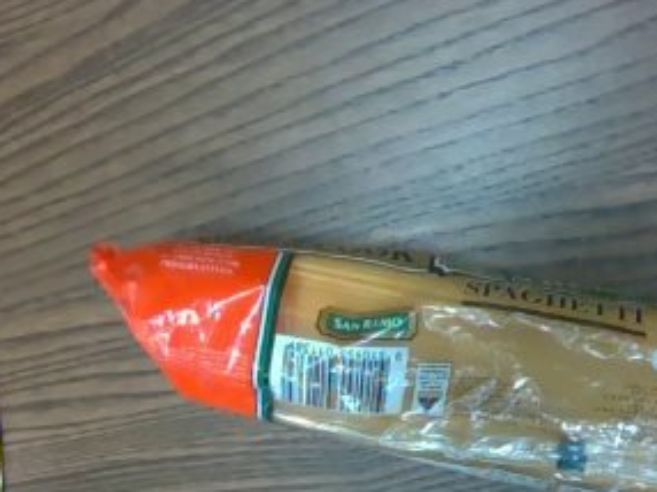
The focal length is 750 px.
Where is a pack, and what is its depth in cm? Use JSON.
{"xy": [582, 396], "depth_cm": 22.8}
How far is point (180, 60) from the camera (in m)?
0.31
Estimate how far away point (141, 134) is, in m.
0.31
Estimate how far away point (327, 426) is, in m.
0.25
